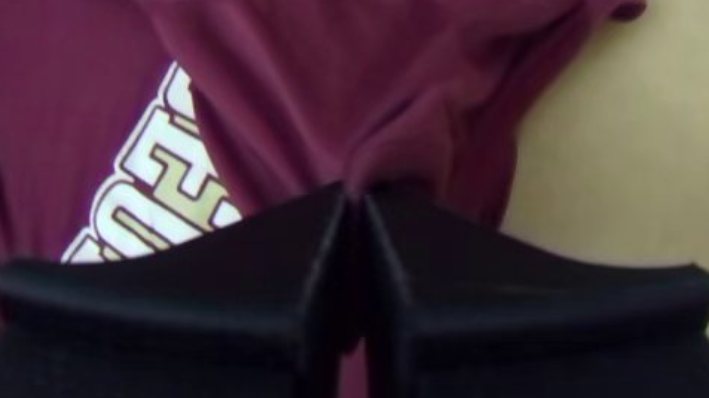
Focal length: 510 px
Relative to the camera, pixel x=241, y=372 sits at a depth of 1.7 inches.
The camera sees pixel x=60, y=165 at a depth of 10.1 inches.
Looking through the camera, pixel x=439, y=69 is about 7.8 inches away.
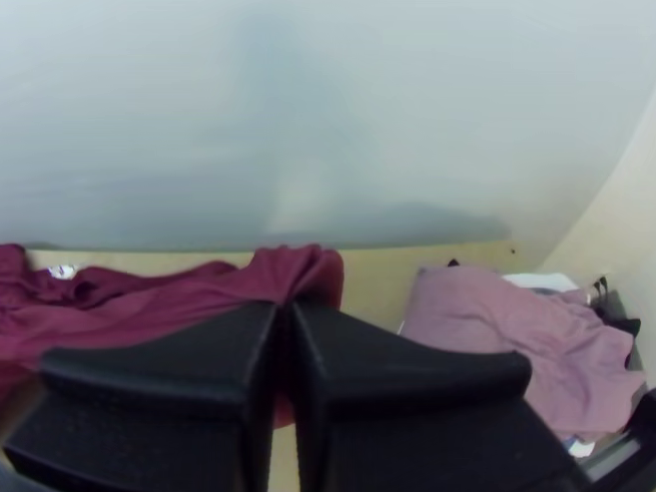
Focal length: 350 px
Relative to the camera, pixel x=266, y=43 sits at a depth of 10.7 inches.
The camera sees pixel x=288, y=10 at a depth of 9.8 inches.
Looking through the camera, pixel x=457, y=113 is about 14.5 inches away.
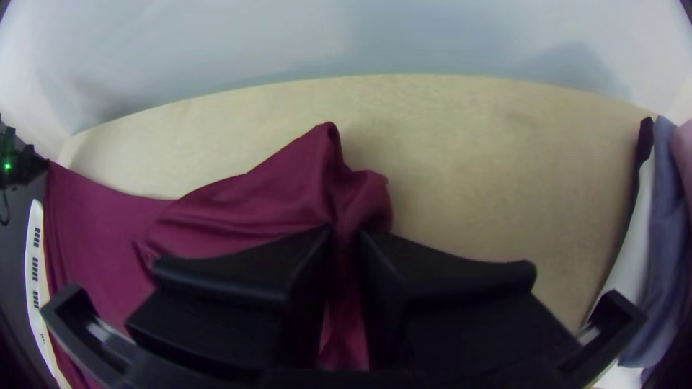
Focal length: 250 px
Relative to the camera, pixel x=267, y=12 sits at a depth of 6.9 inches.
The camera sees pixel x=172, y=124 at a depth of 7.9 inches.
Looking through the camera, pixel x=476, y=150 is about 5.5 inches away.
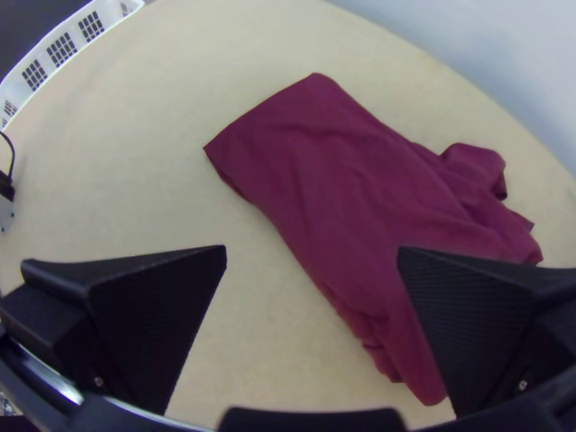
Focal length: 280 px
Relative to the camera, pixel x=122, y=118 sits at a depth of 12.2 inches.
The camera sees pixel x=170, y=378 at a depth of 2.8 inches.
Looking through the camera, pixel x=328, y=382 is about 7.9 inches away.
